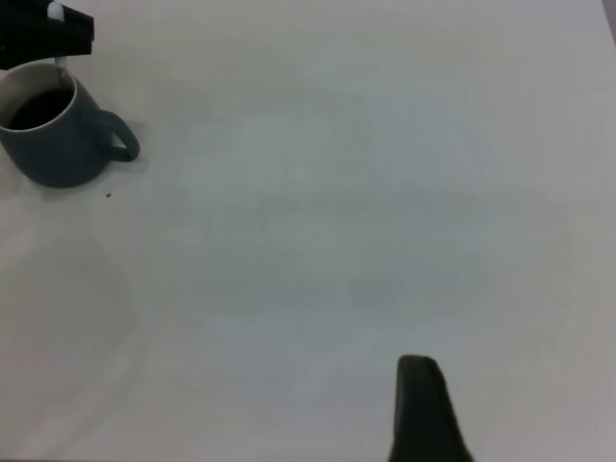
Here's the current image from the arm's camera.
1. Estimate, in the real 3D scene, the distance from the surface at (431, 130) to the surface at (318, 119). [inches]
4.1 in
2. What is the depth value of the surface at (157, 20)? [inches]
24.0 in
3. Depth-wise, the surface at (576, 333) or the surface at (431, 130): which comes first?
The surface at (576, 333)
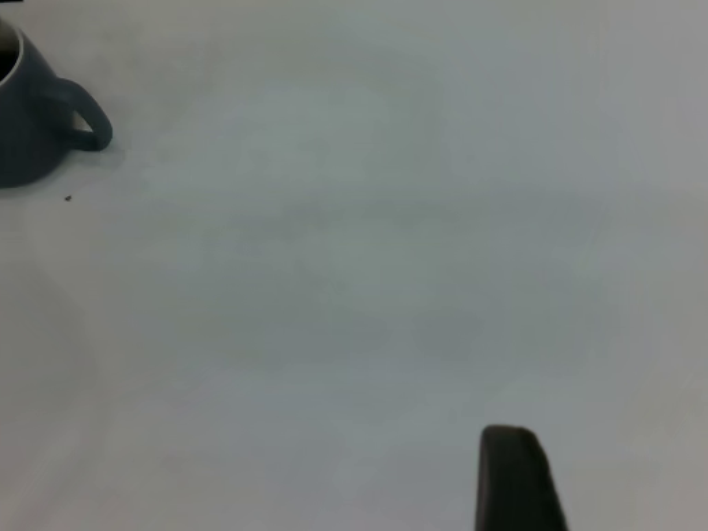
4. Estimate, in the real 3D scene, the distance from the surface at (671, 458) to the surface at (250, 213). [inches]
10.5 in
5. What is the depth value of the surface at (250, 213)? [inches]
19.7 in
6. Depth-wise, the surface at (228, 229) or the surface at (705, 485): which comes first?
The surface at (705, 485)
